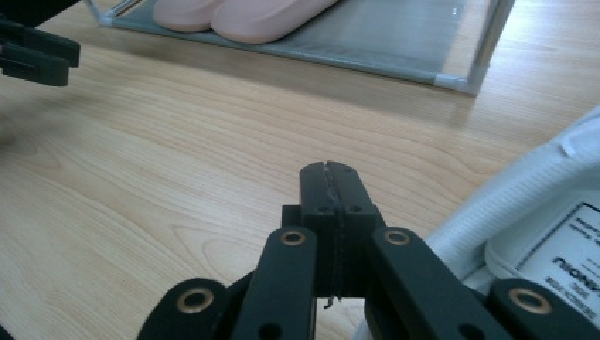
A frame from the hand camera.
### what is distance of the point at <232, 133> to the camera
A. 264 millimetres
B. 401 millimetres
A. 264 millimetres

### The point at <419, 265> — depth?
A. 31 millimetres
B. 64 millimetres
B. 64 millimetres

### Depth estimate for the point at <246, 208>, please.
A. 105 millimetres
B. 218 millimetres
B. 218 millimetres

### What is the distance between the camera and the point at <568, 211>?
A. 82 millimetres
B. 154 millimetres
B. 154 millimetres

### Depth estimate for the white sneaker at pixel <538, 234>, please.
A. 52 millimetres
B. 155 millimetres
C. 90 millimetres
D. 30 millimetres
B. 155 millimetres

